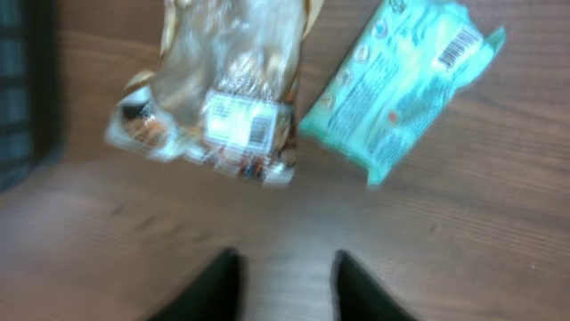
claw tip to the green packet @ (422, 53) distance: 6.5 inches
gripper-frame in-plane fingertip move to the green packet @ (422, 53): 3.5 inches to the right, then 2.1 inches up
